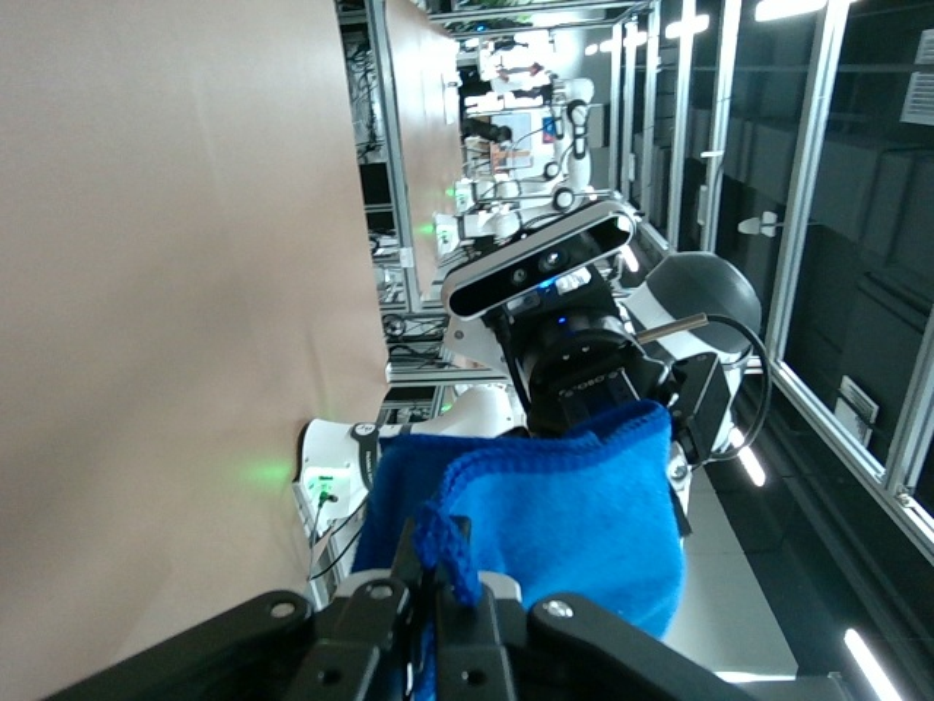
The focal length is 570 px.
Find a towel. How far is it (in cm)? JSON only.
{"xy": [569, 511], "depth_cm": 16.2}
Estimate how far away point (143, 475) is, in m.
0.627
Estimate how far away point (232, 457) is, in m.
0.821
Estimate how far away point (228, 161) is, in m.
0.847
